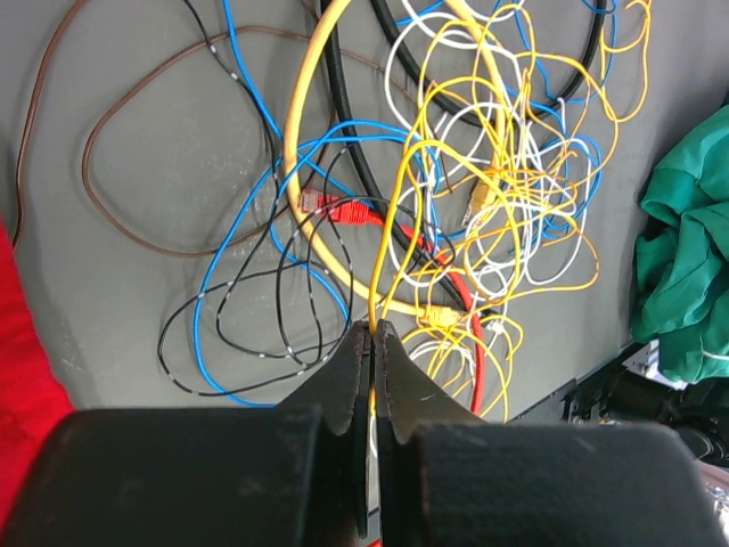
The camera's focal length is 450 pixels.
the spot at <589, 83> depth value:
13.9 in.
nearer the camera, the spot at <68, 70> or the spot at <658, 29>:
The spot at <68, 70>.
depth reading for the spot at <17, 396>:
6.1 in.
true distance the spot at <589, 83> to the spot at <288, 160>:
11.0 in.
depth at the spot at <17, 284>:
5.9 in.
distance from camera to the spot at <335, 139>:
8.4 in.
lens-to-spot at <288, 160> distance:
8.0 in.
